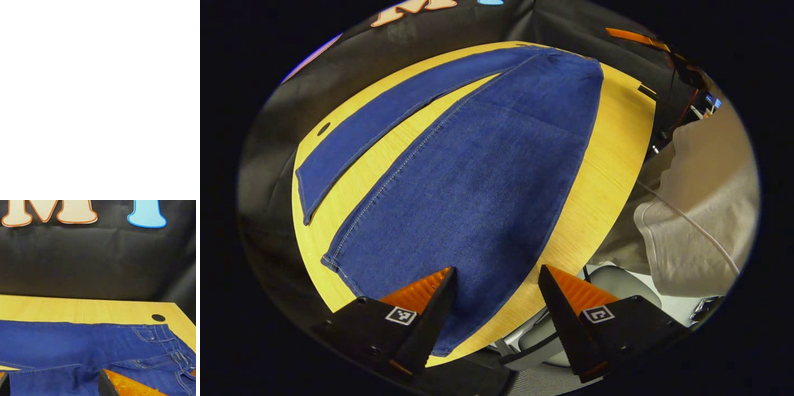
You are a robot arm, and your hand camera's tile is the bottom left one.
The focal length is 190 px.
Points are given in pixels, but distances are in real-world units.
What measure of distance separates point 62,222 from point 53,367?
57.2cm

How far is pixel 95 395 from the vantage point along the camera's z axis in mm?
319

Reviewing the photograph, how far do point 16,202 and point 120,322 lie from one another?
634mm

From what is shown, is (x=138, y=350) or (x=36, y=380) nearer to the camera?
(x=36, y=380)

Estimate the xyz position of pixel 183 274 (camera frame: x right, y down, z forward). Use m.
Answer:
(0.433, -0.124, 0.832)

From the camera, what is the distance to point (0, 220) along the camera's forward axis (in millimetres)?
581

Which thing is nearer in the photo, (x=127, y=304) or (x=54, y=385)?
(x=54, y=385)

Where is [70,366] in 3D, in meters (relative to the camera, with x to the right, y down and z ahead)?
(-0.056, 0.174, 0.383)

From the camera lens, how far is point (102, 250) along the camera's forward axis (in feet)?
2.35

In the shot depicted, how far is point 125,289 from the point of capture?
0.81 metres

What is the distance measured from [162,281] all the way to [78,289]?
1.309 feet

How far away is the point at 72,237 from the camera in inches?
26.52

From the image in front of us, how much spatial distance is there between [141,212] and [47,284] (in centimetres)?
52.4

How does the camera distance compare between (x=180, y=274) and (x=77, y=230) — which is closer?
(x=77, y=230)

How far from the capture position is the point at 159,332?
546mm

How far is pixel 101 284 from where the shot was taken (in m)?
0.79

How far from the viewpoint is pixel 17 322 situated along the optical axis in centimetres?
52.5

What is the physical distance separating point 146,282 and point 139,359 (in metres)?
0.48

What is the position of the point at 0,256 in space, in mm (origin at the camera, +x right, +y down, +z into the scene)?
(-392, -197, 654)

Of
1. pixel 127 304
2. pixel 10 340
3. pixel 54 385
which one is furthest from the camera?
pixel 127 304

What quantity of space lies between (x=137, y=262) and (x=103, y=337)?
419 millimetres

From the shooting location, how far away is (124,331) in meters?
0.54

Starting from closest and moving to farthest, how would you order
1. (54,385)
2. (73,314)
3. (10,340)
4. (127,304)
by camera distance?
(54,385) < (10,340) < (73,314) < (127,304)
